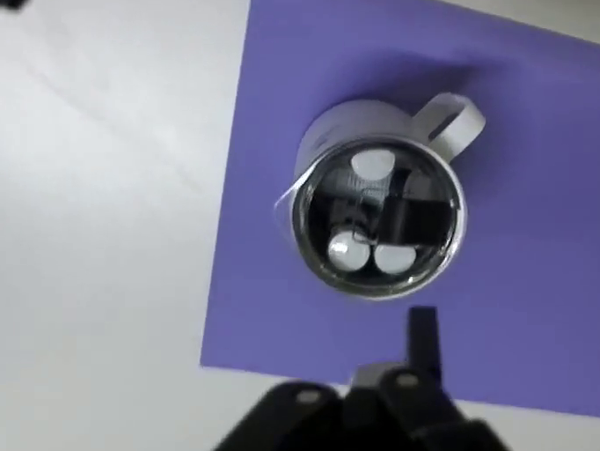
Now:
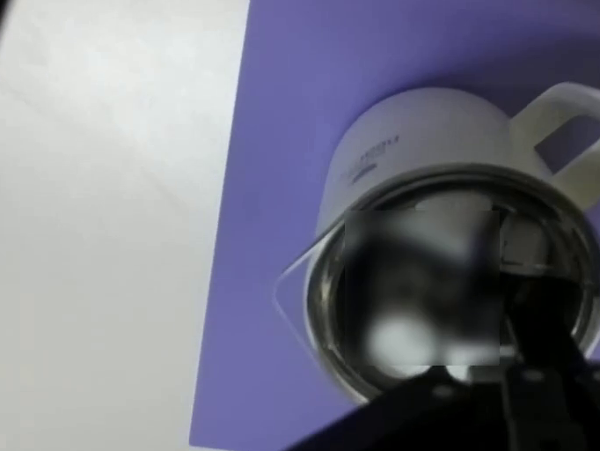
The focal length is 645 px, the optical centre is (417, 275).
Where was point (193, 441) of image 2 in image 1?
[205, 361]
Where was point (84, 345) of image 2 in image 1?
[123, 290]
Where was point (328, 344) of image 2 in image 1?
[308, 249]
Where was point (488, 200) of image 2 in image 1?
[393, 153]
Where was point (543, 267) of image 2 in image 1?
[431, 196]
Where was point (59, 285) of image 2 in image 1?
[107, 245]
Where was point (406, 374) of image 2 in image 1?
[353, 268]
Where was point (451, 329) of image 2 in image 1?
[377, 235]
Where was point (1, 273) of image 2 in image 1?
[66, 237]
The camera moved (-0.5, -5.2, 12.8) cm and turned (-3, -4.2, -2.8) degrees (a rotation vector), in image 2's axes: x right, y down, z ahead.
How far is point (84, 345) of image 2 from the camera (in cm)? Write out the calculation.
In image 1: (123, 290)
Lens distortion: small
Corrected for the turn = (123, 290) rotated by (3, 4.2, 2.8) degrees = (179, 243)
Parallax in y = 243 - 345 = -102 px
Pixels from centre = 243 - 275 = -32 px
Depth = (focal length * move down - pixels from centre * move ahead) / parallax = (645 * (-5.2) - (-32) * 12.8) / (-102) = (-3354 - (-409.6)) / (-102) = -2944.4 / (-102) = 28.9 cm
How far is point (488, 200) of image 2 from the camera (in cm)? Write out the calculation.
In image 1: (393, 153)
Lens distortion: small
Corrected for the turn = (393, 153) rotated by (3, 4.2, 2.8) degrees = (447, 118)
Parallax in y = 118 - 200 = -82 px
Pixels from centre = 118 - 275 = -157 px
Depth = (focal length * move down - pixels from centre * move ahead) / parallax = (645 * (-5.2) - (-157) * 12.8) / (-82) = (-3354 - (-2009.6)) / (-82) = -1344.4 / (-82) = 16.4 cm
